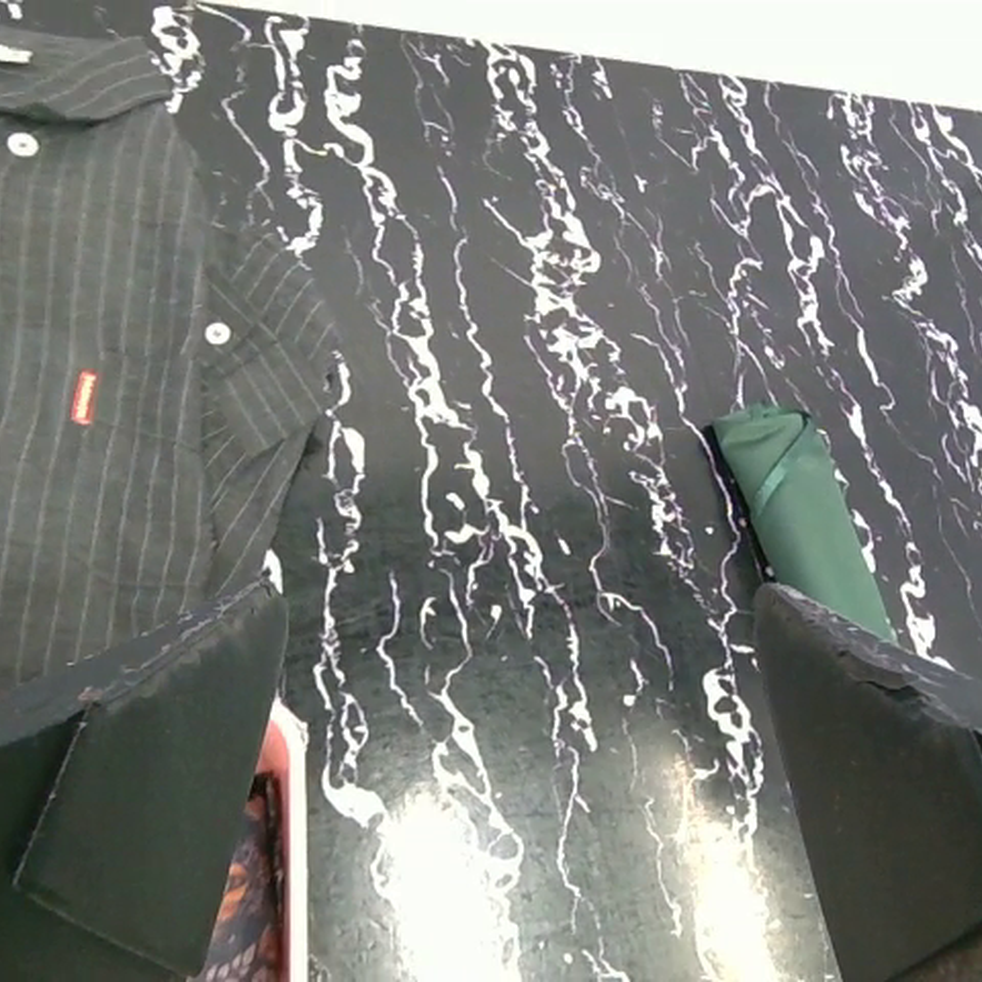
**Project the fingertip-to-green napkin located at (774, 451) vector onto the approach axis: how long is it?
Options: 1.31 m | 0.78 m | 0.46 m | 0.27 m**
0.27 m

**What's the approach distance from the fingertips to the dark pinstriped shirt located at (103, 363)?
Options: 0.59 m | 0.36 m | 0.22 m**
0.22 m

**Check: the dark pinstriped shirt lies to the left of the end effector?
Options: Yes | No**
Yes

**Check: the green napkin lies to the left of the end effector?
Options: Yes | No**
No

